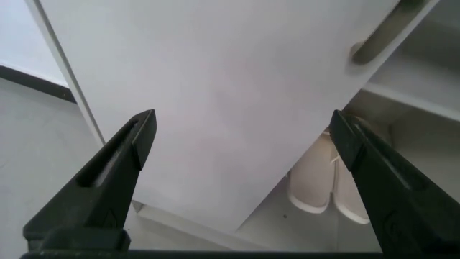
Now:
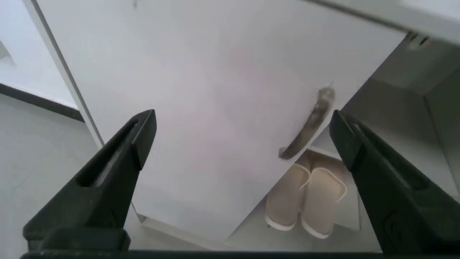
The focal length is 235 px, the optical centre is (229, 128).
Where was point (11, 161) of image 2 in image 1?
out of view
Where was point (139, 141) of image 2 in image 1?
on the gripper
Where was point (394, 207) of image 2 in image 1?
on the gripper
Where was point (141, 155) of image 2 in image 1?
on the gripper
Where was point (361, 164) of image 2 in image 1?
on the gripper
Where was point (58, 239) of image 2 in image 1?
on the gripper
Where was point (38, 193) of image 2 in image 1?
[21, 180]
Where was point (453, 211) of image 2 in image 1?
on the gripper
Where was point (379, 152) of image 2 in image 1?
on the gripper
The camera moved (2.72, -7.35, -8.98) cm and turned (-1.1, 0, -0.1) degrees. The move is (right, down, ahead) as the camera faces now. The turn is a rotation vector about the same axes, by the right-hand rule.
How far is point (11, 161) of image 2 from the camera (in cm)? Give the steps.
Same point in image 1: out of view, so can't triangulate
Depth ~ 78.6 cm
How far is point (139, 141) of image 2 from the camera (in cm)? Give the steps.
Same point in image 1: it moves with the camera, so can't triangulate
Depth ~ 10.0 cm
